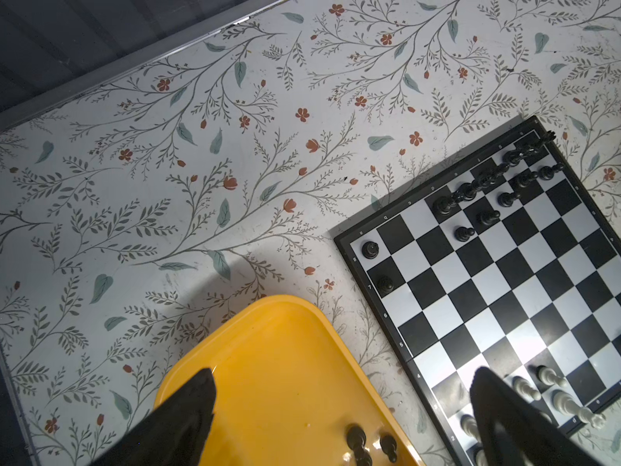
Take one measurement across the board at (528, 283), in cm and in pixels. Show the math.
Actual size ≈ 27.8 cm
Edges: (405, 368), (610, 227)
Apparent size = sqrt((610 - 405)^2 + (368 - 227)^2) = 249 px
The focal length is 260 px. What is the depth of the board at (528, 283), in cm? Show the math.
Distance from the camera = focal length * actual size / apparent size = 260 * 27.8 / 249 = 29.0 cm
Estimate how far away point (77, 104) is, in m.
0.32
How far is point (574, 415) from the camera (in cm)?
26.7
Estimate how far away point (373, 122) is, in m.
0.33
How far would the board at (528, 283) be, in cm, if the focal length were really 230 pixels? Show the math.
Distance from the camera = focal length * actual size / apparent size = 230 * 27.8 / 249 = 25.7 cm
